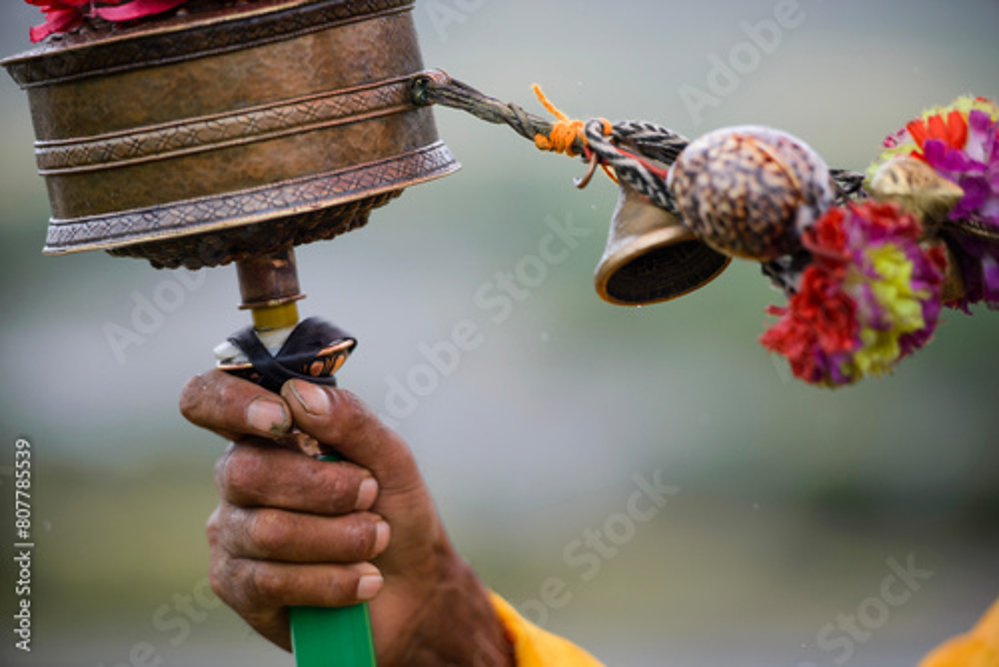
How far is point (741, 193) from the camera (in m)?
2.51
